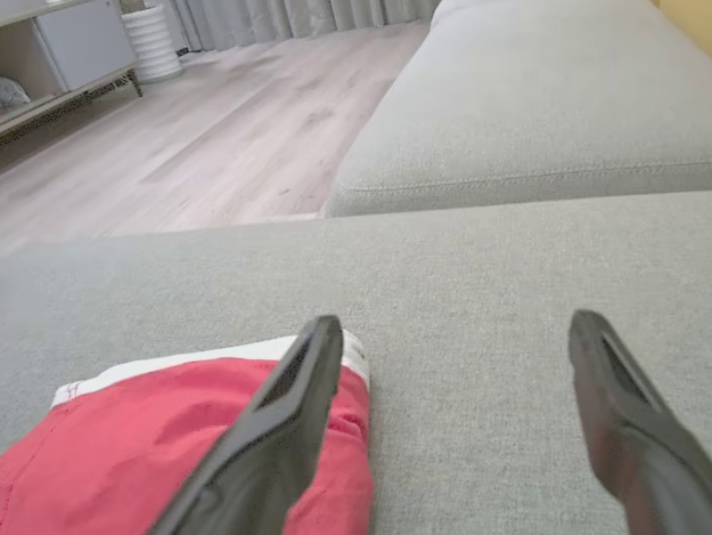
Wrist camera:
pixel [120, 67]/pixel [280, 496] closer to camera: pixel [280, 496]
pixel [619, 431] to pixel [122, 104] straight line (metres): 3.37
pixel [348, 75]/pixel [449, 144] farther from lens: pixel [348, 75]
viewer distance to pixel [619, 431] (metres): 0.08
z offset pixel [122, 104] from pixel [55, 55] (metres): 0.46
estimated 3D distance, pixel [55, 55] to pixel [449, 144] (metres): 2.52
